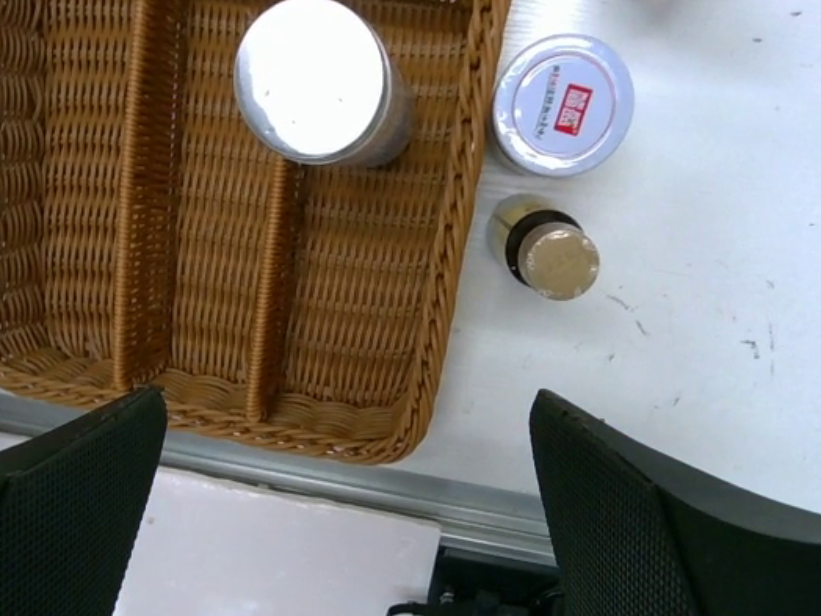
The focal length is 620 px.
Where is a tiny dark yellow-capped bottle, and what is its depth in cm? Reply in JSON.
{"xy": [544, 246], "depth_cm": 23.4}
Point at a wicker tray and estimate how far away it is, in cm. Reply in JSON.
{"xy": [143, 246], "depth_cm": 37.1}
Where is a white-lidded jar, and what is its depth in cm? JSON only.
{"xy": [564, 97], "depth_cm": 27.2}
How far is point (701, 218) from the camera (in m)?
0.36
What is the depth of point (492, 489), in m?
0.43
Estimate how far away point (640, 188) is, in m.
0.36
